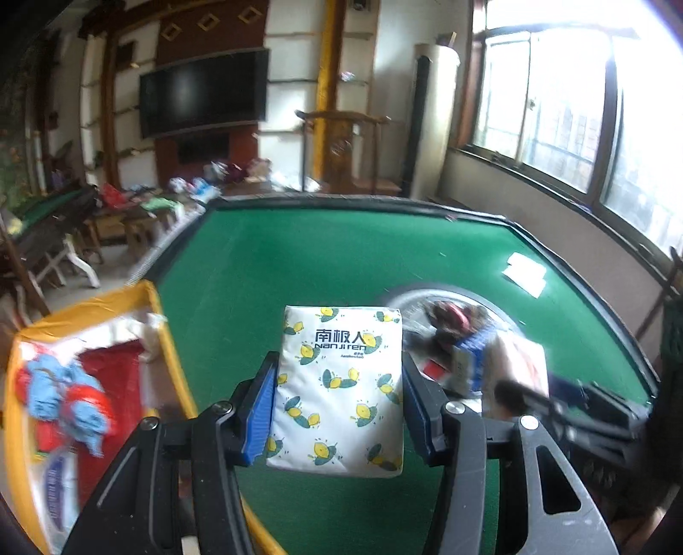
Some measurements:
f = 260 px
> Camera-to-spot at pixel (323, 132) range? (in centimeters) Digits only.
194.3
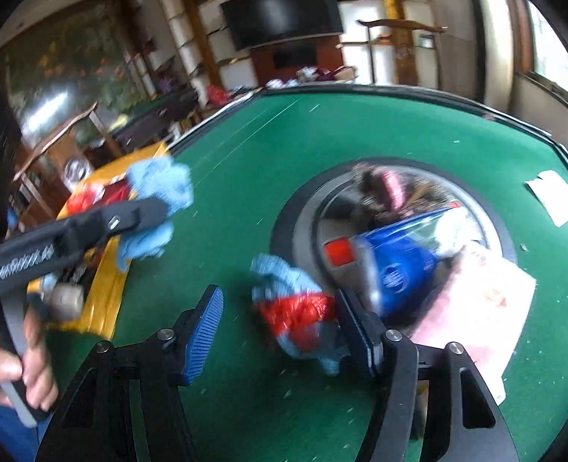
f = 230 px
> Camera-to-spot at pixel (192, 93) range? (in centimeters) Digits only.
159.3
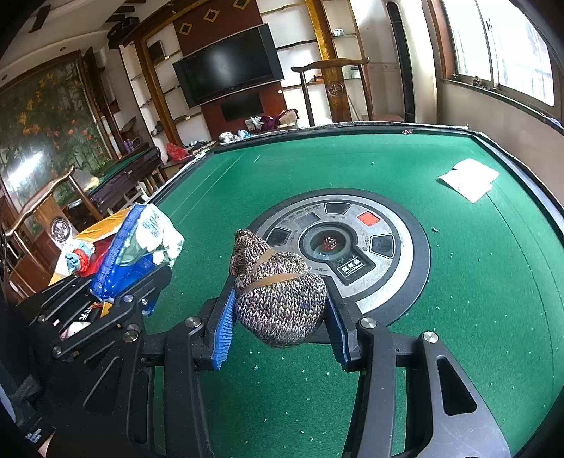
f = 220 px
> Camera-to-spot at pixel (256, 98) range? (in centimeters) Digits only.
211.8
